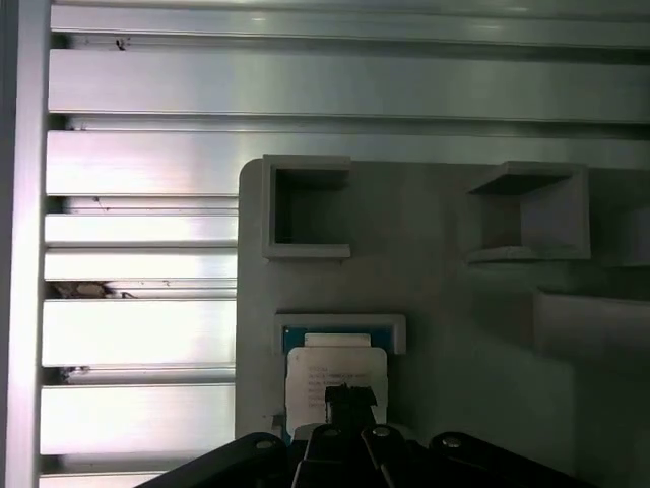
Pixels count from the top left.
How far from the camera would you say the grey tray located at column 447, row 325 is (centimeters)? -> 18.8 centimeters
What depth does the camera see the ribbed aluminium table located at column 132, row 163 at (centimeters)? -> 18.9 centimeters
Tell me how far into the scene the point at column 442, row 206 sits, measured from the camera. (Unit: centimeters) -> 19.0 centimeters
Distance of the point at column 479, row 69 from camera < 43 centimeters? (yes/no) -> yes
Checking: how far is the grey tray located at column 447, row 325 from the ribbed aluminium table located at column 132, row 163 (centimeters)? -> 16.7 centimeters
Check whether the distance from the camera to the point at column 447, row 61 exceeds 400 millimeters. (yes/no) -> no
